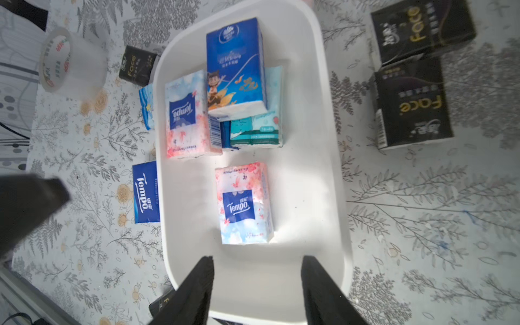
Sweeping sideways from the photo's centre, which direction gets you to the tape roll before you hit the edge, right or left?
left
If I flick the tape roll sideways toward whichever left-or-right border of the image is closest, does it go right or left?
left
